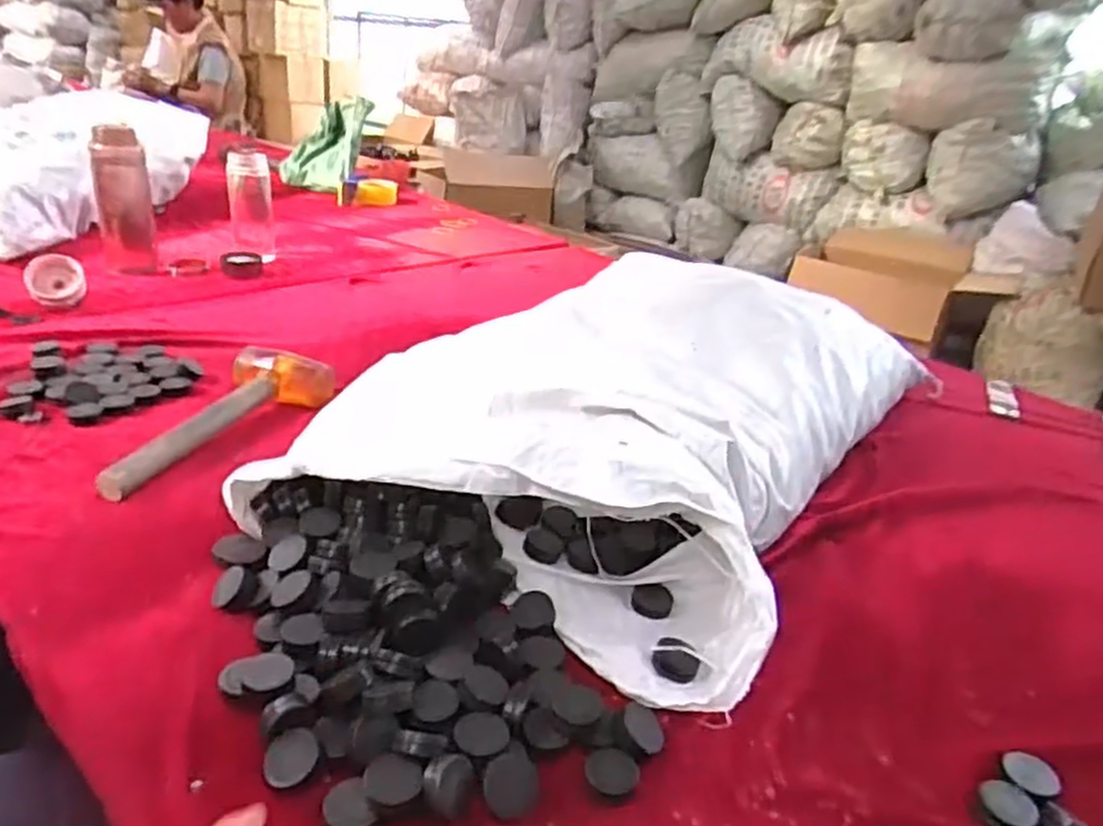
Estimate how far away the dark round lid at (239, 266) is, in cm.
130.1
